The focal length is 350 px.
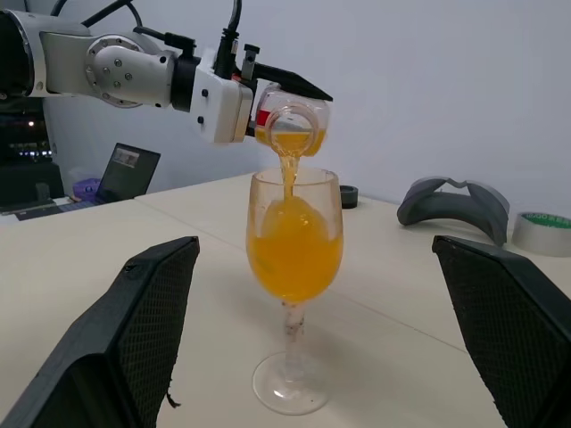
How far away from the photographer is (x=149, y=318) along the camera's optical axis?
0.225 ft

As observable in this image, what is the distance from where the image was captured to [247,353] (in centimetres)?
31.1

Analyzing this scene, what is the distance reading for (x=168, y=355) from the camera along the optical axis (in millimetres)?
77

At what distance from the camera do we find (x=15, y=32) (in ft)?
0.823

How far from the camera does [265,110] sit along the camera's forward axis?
0.261 m

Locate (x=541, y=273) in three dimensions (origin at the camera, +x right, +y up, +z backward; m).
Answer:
(0.053, -0.012, -0.071)

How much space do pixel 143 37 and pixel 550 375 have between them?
0.312m

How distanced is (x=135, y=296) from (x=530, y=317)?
2.89 inches

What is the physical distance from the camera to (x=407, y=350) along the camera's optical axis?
315 millimetres

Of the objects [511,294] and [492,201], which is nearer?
[511,294]

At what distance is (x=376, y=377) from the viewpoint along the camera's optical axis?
28.6 centimetres

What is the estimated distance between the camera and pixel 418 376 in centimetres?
28.6

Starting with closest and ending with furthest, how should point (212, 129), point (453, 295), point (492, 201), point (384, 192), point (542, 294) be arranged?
point (542, 294)
point (453, 295)
point (212, 129)
point (492, 201)
point (384, 192)

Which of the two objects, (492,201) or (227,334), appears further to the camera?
(492,201)

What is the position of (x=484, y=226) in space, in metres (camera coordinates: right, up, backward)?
(0.314, -0.021, -0.545)

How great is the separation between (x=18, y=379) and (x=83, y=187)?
859 mm

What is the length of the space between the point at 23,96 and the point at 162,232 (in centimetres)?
32.4

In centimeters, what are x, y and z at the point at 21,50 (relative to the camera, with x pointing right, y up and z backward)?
(-18.7, 11.7, -25.4)

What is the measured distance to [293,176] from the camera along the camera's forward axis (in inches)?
9.71

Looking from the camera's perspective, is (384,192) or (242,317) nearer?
(242,317)

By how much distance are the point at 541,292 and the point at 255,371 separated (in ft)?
0.859

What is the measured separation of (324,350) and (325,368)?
0.84 inches

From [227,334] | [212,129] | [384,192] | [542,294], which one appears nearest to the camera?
[542,294]
